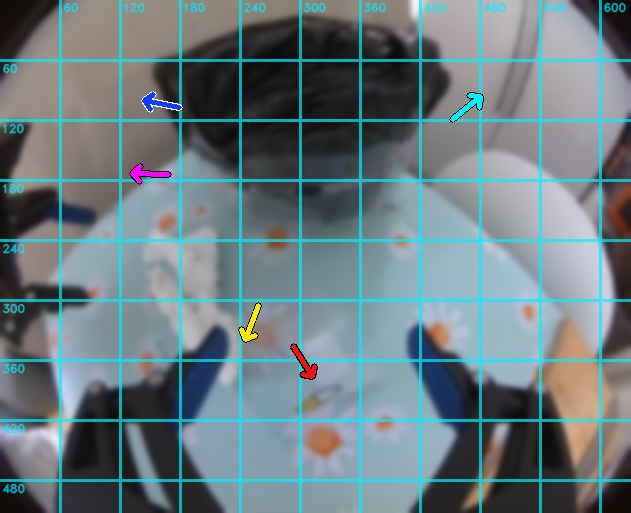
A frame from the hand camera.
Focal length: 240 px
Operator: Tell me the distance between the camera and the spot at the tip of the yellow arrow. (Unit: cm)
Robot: 20.2 centimetres
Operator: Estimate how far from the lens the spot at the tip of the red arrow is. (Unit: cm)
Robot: 18.5 centimetres
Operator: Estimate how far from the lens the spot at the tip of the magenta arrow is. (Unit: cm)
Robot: 44.6 centimetres
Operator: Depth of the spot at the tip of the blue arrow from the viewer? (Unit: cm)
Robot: 34.4 centimetres
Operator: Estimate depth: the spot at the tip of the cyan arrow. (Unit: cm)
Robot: 67.1 centimetres
